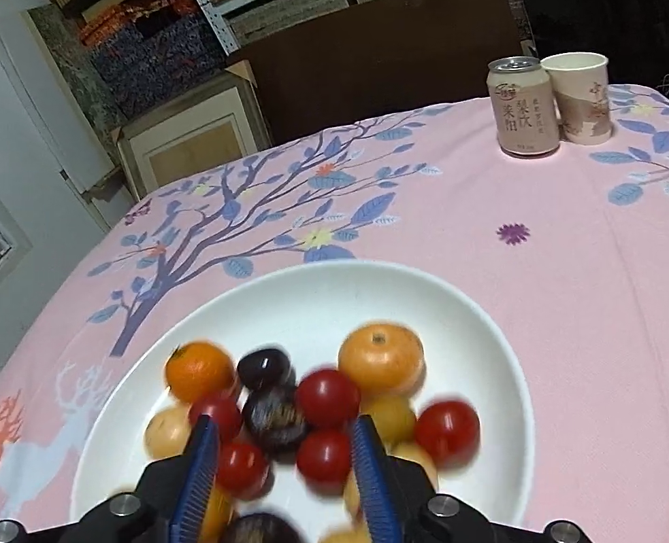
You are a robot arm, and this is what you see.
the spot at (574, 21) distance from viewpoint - 32.8 inches.
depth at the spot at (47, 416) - 12.1 inches.
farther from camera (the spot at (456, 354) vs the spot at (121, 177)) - The spot at (121, 177).
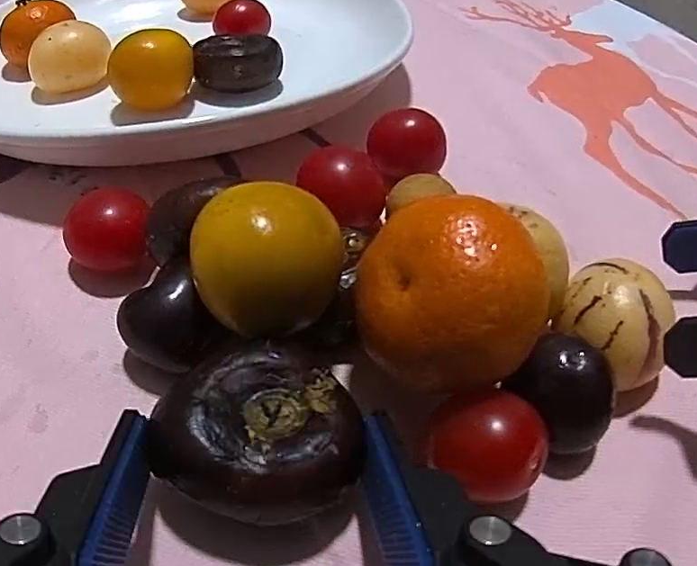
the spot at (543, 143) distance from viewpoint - 9.9 inches.
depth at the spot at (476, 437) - 4.6 inches.
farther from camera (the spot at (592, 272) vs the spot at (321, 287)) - The spot at (592, 272).
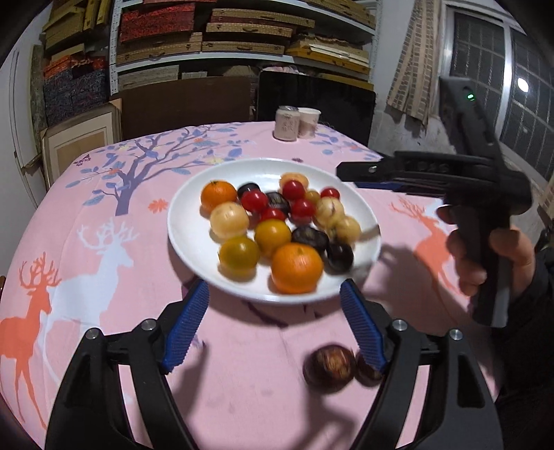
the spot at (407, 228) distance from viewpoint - 11.9 inches.
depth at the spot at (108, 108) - 32.0 inches.
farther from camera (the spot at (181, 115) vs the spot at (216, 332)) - The spot at (181, 115).
